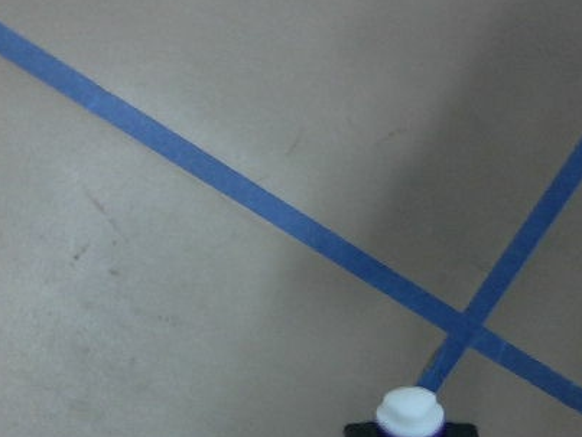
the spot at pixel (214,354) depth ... 27 cm.
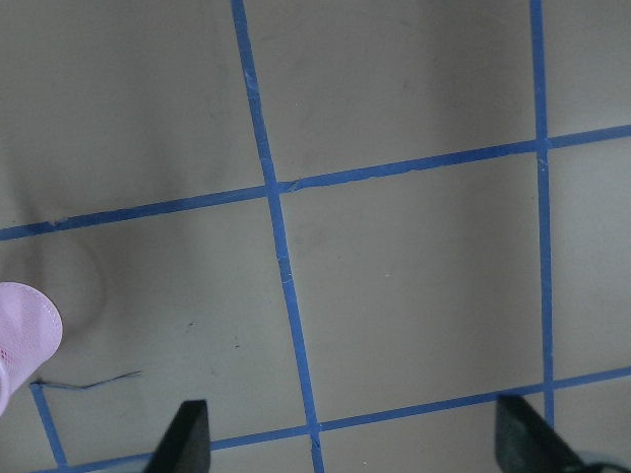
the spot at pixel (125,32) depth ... 37 cm.
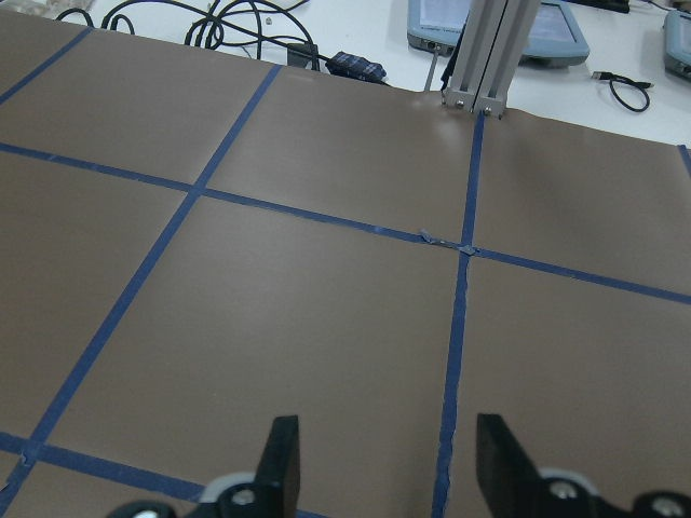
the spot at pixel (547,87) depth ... 78 cm.
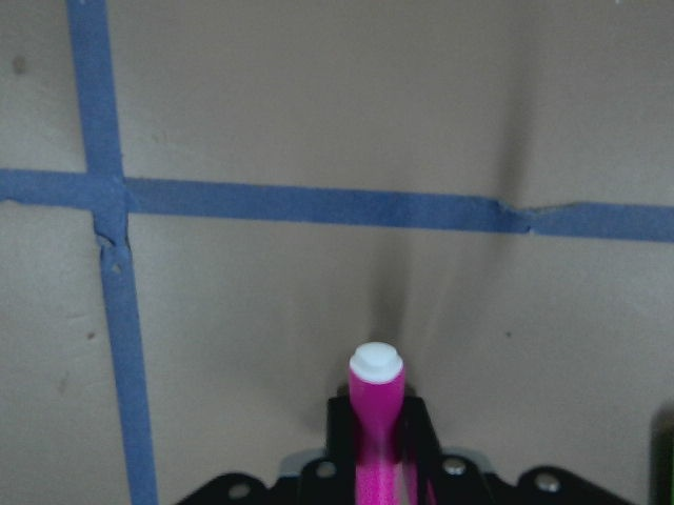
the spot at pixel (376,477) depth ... 15 cm.
